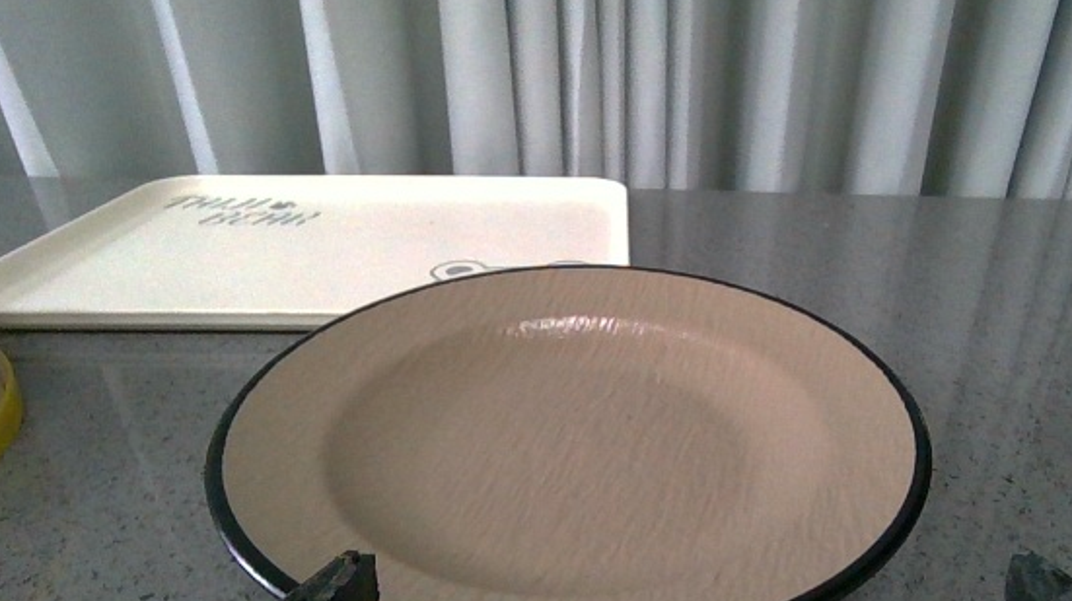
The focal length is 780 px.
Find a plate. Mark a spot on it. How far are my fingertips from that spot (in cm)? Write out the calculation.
Where the fingertips would meet: at (672, 576), depth ≈ 10.0 cm
Plate: at (592, 465), depth ≈ 27.8 cm
Forward = object depth − fingertip depth = 27.8 − 10.0 = 17.8 cm
Right of the fingertips ≈ -1.5 cm
Down from the fingertips ≈ 0.0 cm
Straight-line distance = √(forward² + right² + down²) = √(17.8² + (-1.5)² + 0.0²) = 17.9 cm
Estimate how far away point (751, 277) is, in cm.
48.7
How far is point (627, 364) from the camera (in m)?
0.324
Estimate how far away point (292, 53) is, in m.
0.634
